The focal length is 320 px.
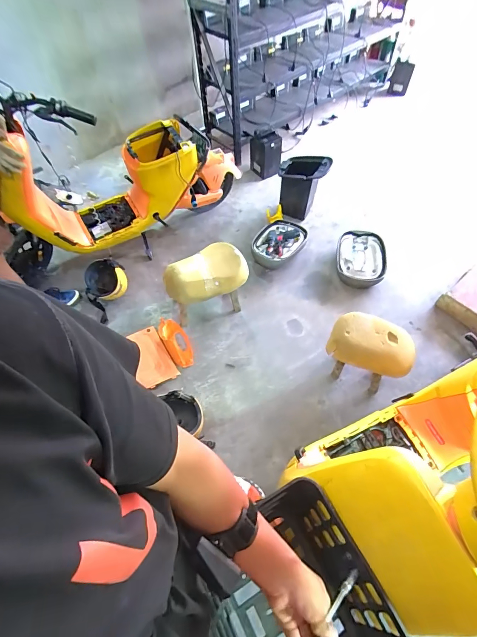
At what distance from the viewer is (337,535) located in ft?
1.932

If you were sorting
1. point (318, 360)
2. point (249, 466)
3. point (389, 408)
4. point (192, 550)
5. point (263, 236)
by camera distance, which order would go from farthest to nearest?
1. point (263, 236)
2. point (318, 360)
3. point (249, 466)
4. point (389, 408)
5. point (192, 550)

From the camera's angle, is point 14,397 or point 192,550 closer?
point 14,397

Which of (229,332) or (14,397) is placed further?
(229,332)

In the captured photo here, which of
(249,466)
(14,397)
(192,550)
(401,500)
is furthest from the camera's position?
(249,466)

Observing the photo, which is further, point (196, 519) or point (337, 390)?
point (337, 390)

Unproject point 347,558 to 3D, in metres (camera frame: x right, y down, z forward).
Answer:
(0.195, 0.429, 0.577)

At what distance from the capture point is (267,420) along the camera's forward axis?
145.5 centimetres

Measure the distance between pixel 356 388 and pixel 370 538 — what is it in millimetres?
1043

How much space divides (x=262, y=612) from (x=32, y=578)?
1.937ft

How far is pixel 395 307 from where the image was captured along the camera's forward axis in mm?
1760

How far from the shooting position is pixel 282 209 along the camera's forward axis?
2.037 m

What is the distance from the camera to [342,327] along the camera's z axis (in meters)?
1.368

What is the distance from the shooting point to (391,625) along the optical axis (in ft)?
1.782

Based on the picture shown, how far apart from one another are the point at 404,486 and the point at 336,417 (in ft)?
2.992

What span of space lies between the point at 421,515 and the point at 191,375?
118.8 centimetres

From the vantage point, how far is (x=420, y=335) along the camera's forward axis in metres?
1.654

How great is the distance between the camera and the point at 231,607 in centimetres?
58.0

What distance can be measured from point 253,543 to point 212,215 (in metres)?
2.009

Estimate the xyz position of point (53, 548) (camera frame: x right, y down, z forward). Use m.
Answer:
(-0.108, 0.134, 0.188)

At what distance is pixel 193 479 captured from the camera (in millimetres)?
385

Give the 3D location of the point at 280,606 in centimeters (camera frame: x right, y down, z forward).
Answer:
(5.7, 38.9, 43.6)

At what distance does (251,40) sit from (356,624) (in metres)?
2.773
